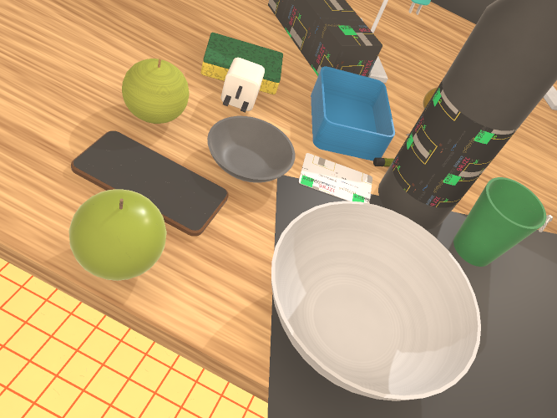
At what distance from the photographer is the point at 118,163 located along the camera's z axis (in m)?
0.52

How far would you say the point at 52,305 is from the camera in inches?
42.53

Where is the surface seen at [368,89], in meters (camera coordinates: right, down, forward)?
(0.123, -0.162, 0.698)

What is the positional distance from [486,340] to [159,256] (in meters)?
0.33

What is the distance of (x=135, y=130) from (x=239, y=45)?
0.20 m

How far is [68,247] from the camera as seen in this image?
1.495ft

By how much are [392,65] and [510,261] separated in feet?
1.21

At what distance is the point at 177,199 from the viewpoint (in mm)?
511

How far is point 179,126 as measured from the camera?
0.59 metres

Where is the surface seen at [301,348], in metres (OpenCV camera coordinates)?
(0.017, 0.103, 0.382)

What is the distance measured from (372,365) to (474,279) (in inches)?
7.13

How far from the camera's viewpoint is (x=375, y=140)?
618 millimetres

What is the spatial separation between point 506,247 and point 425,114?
0.17 meters

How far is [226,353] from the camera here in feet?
1.42

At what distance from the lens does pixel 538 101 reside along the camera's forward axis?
0.46 m

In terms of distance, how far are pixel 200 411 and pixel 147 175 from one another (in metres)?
0.66

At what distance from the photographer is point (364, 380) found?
1.416 feet

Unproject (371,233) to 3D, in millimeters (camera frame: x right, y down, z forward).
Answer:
(92, 24, 509)
